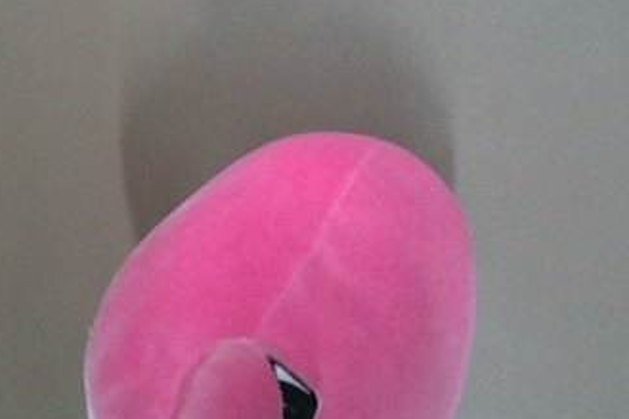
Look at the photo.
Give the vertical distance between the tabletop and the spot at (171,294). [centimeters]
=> ~11.8 cm
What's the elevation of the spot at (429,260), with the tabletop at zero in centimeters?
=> ~8.8 cm
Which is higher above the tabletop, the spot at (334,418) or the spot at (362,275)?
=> The spot at (334,418)
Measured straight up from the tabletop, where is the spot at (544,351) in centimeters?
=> ~0.0 cm
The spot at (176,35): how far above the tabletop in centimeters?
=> ~0.0 cm
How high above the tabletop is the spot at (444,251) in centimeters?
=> ~7.9 cm
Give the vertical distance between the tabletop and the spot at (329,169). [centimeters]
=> ~7.9 cm
